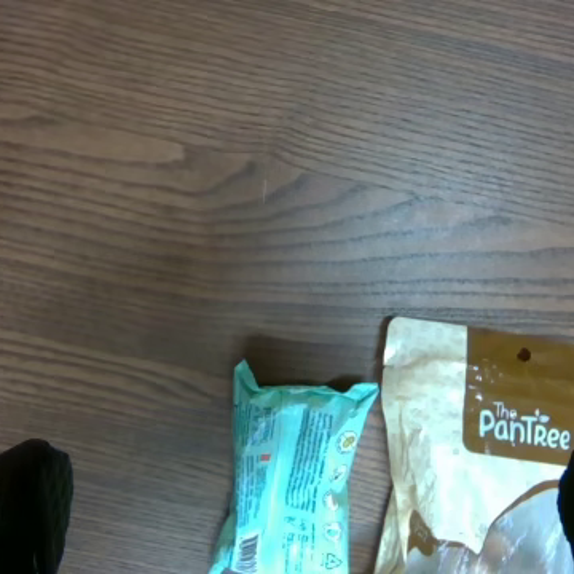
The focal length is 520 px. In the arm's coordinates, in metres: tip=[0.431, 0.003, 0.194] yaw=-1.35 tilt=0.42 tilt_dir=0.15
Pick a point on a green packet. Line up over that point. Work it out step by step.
Green packet: at (297, 423)
Spot straight below the gripper: (297, 334)
Offset right in the image ≈ 0.000 m
Offset up in the image ≈ -0.042 m
Image right, in the arm's axes = (cos(yaw), sin(yaw)) = (cos(-1.35), sin(-1.35)) = (0.219, -0.976)
Image up, in the arm's axes = (-sin(yaw), cos(yaw)) = (0.976, 0.219)
Move = offset right × image right + offset up × image up = 0.000 × (0.219, -0.976) + (-0.042) × (0.976, 0.219) = (-0.041, -0.009) m
New position = tip + move = (0.431, 0.003) + (-0.041, -0.009) = (0.390, -0.006) m
Length of the move = √((-0.041)² + (-0.009)²) = 0.042 m
Lined up before the move (within 0.02 m)? 0.042 ≥ 0.02, so no
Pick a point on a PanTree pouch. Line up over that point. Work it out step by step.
PanTree pouch: at (503, 399)
Spot straight below the gripper: (297, 334)
Offset right in the image ≈ 0.110 m
Offset up in the image ≈ -0.031 m
Image right, in the arm's axes = (cos(yaw), sin(yaw)) = (cos(-1.35), sin(-1.35)) = (0.219, -0.976)
Image up, in the arm's axes = (-sin(yaw), cos(yaw)) = (0.976, 0.219)
Move = offset right × image right + offset up × image up = 0.110 × (0.219, -0.976) + (-0.031) × (0.976, 0.219) = (-0.006, -0.114) m
New position = tip + move = (0.431, 0.003) + (-0.006, -0.114) = (0.425, -0.111) m
Length of the move = √((-0.006)² + (-0.114)²) = 0.114 m
Lined up before the move (within 0.02 m)? 0.114 ≥ 0.02, so no
